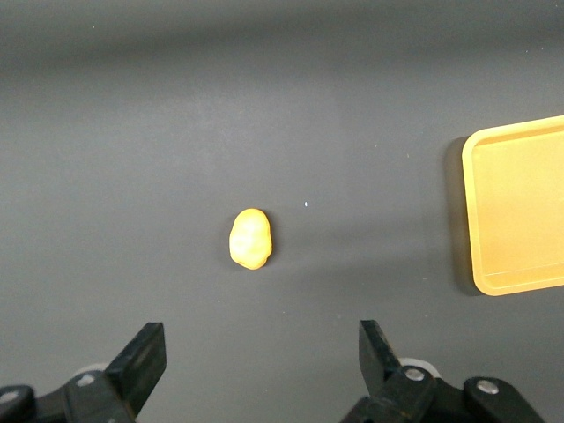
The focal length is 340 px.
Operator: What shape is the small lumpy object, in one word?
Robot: Oval
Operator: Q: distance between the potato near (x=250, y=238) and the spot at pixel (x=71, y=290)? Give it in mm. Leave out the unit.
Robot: 329
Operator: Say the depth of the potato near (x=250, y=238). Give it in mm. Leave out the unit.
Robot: 511
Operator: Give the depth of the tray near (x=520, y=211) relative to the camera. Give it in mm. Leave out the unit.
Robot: 545
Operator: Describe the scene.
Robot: A small, lumpy yellow object sits on a plain grey surface, with a yellow tray partly in view at the right edge. Two black gripper fingers reach in from the bottom of the photo.
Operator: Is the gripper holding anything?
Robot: No, the gripper's jaws are empty.
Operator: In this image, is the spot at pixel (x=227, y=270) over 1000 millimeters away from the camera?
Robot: no
